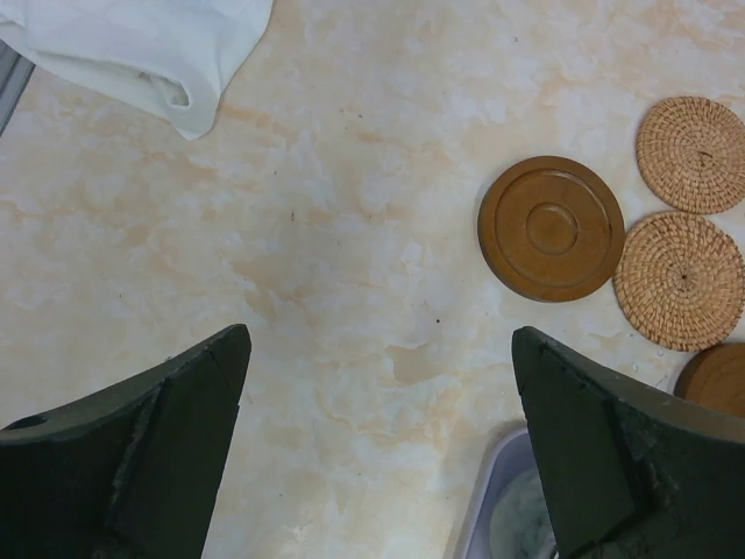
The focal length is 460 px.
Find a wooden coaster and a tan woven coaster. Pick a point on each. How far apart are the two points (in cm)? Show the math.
Wooden coaster: at (552, 233), depth ~ 33.7 cm
Tan woven coaster: at (679, 280), depth ~ 34.2 cm
Difference across the image ~ 10.5 cm
Depth difference = 34.2 - 33.7 = 0.5 cm
Total distance = sqrt(difference across the image**2 + depth difference**2) = sqrt(10.5**2 + 0.5**2) = 10.5 cm
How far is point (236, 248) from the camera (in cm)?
32.0
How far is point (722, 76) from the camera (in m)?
0.375
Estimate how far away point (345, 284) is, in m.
0.323
